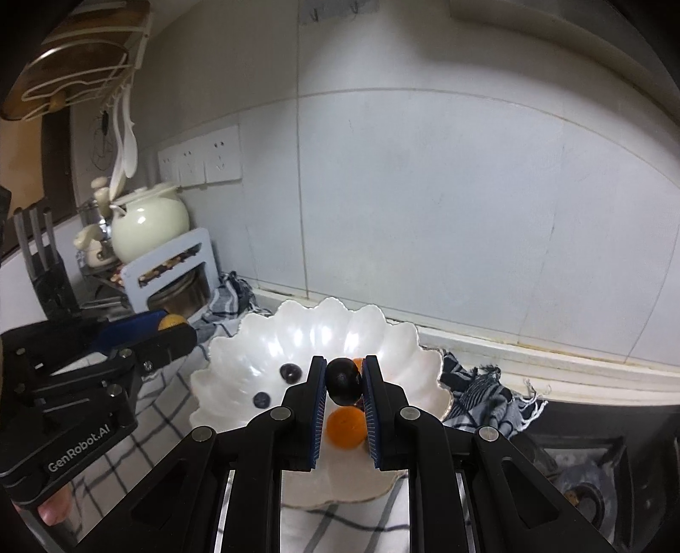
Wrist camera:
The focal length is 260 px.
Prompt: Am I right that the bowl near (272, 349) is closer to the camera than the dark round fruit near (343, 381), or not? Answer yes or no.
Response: no

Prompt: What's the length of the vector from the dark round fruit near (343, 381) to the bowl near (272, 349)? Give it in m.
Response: roughly 0.262 metres

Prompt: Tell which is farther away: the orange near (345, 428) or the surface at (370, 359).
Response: the orange near (345, 428)

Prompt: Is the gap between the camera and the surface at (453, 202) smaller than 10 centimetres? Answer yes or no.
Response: no

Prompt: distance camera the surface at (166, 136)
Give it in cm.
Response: roughly 37.5 centimetres

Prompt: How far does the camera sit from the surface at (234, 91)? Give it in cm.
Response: roughly 29.1 centimetres

